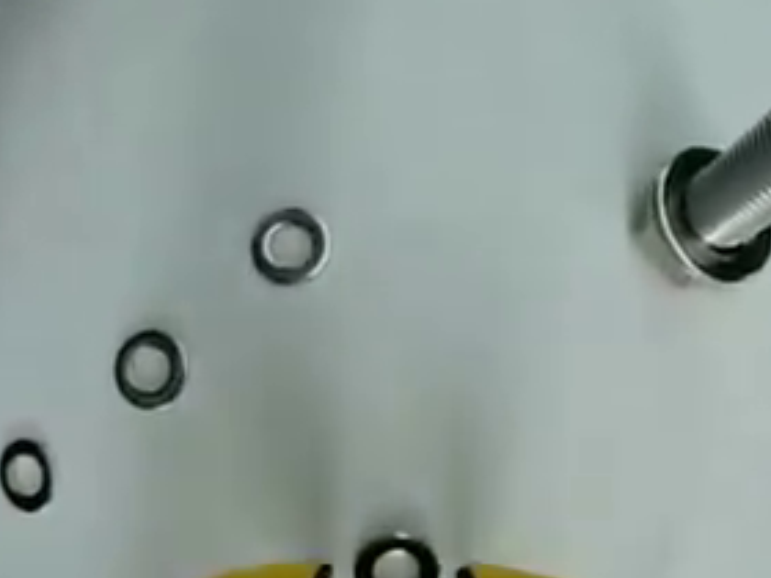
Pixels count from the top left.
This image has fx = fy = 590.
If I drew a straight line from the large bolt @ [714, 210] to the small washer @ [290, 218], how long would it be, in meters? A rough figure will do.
0.10
